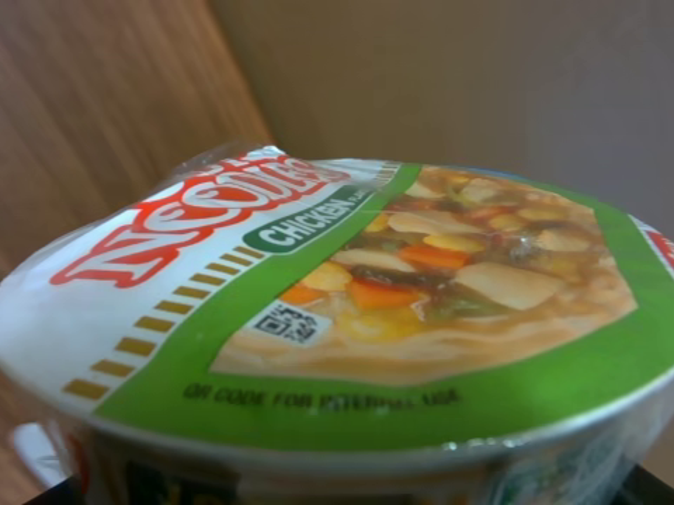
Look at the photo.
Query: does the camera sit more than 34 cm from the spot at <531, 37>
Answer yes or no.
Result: No
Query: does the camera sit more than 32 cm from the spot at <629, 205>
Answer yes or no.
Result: No
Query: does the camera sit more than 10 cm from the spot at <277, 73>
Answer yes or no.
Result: Yes
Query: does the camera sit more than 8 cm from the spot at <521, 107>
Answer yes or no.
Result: Yes
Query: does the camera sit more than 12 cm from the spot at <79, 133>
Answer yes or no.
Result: Yes
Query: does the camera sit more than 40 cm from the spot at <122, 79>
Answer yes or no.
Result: No
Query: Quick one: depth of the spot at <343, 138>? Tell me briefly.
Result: Roughly 23.3 cm.
